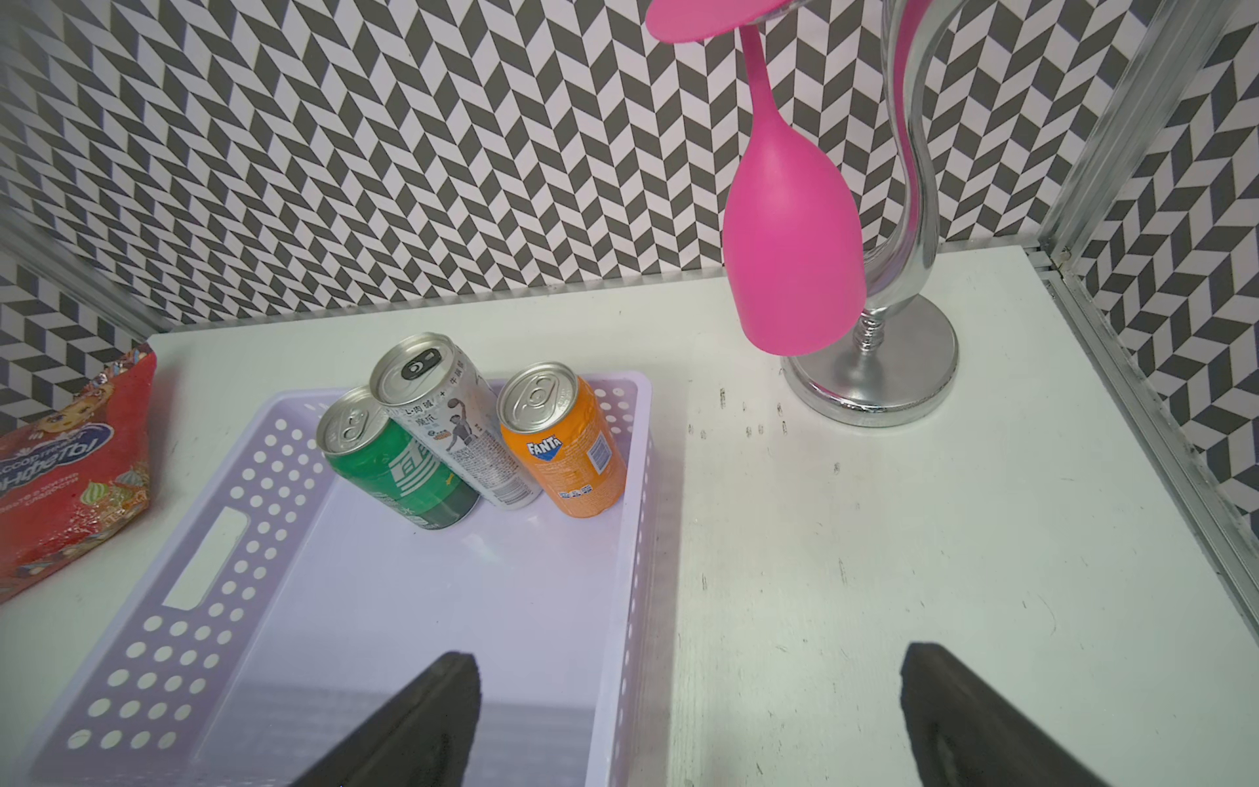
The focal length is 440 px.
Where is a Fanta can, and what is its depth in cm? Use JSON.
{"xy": [566, 456], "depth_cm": 28.9}
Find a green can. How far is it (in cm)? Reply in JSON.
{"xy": [402, 477], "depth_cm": 31.1}
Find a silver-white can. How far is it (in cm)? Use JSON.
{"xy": [471, 435], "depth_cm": 29.6}
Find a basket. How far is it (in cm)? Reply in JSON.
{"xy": [141, 647], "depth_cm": 29.5}
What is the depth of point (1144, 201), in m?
0.401
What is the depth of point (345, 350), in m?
0.520
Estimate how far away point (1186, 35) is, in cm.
33.9
